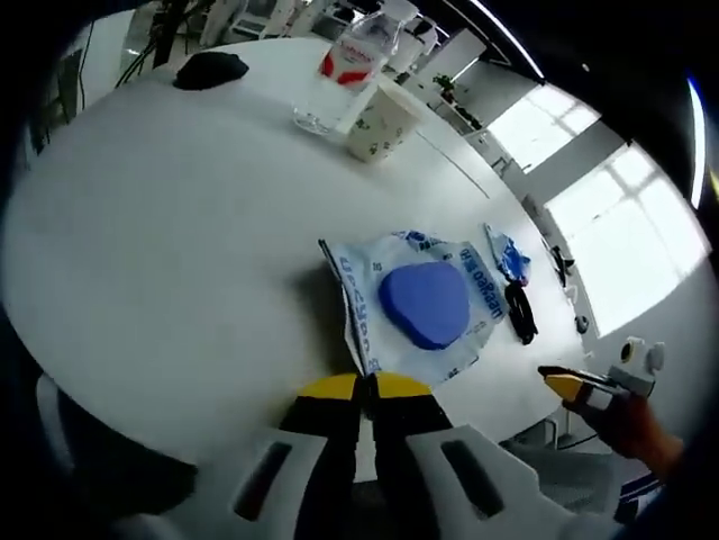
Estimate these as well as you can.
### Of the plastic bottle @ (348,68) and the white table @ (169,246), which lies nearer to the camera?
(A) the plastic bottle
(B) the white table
B

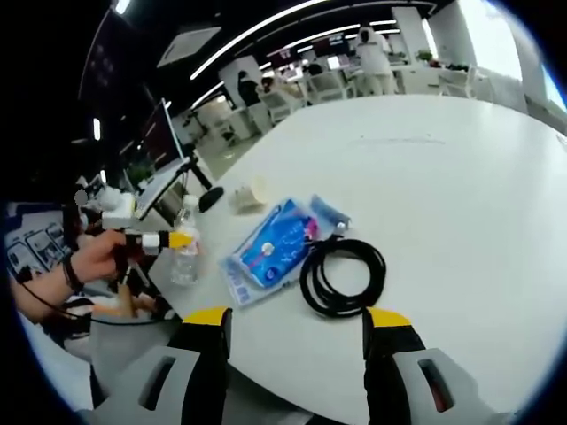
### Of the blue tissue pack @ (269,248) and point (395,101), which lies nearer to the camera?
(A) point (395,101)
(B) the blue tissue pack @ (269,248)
B

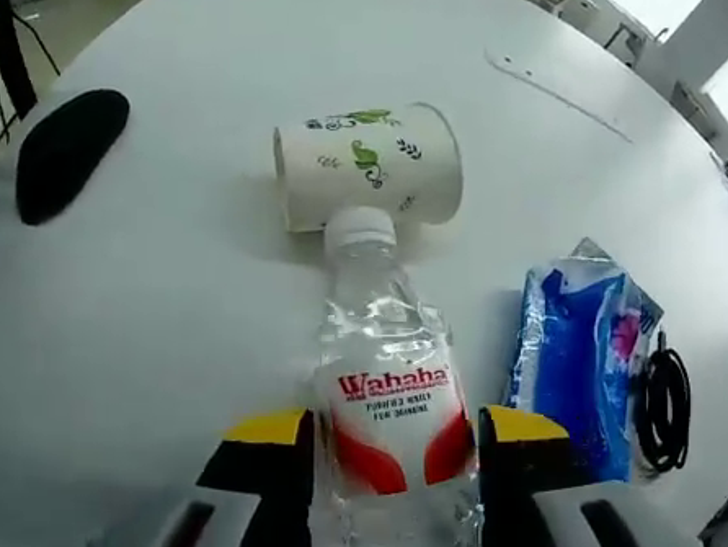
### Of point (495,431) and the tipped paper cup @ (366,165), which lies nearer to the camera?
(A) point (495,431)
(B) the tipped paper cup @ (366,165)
A

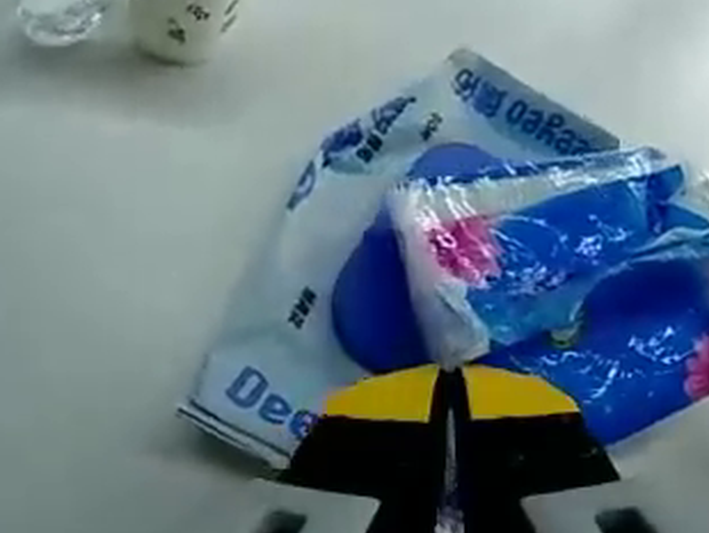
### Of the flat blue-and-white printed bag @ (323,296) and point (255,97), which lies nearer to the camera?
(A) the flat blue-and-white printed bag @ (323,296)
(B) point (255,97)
A

